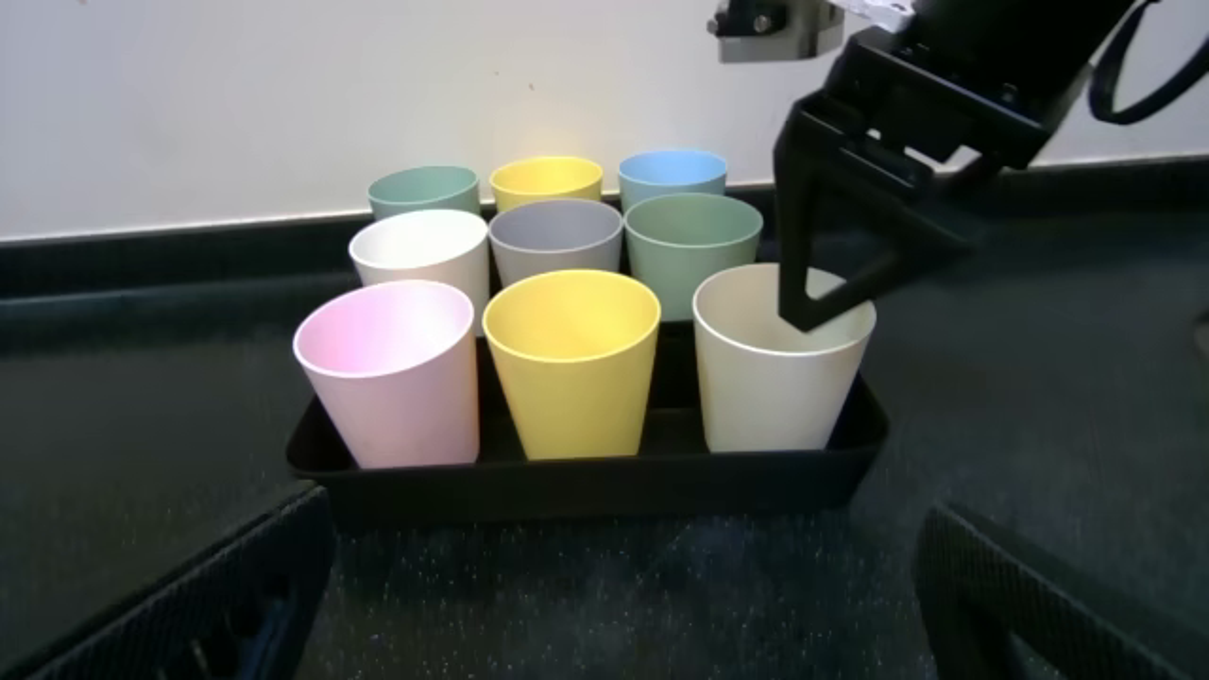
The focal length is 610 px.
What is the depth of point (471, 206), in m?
0.408
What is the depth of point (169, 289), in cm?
47.9
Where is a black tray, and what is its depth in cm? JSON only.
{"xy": [673, 480], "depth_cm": 26.0}
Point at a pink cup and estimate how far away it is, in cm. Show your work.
Location: (384, 342)
Edge pixels: (381, 283), (389, 466)
Size in pixels = sqrt((389 - 381)^2 + (466 - 283)^2) = 183 px
True size: about 8.5 cm
Distance from the camera = focal length * true size / size in pixels = 610 * 8.5 / 183 = 28.3 cm
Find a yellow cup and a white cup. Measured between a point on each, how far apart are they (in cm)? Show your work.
Yellow cup: pixel (573, 318), depth: about 29.4 cm
White cup: pixel (775, 369), depth: about 23.2 cm
Gap across the image: about 8.1 cm
Depth gap = 29.4 - 23.2 = 6.2 cm
Total distance = sqrt(gap across the image^2 + depth gap^2) = sqrt(8.1^2 + 6.2^2) = 10.2 cm
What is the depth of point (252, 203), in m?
0.464
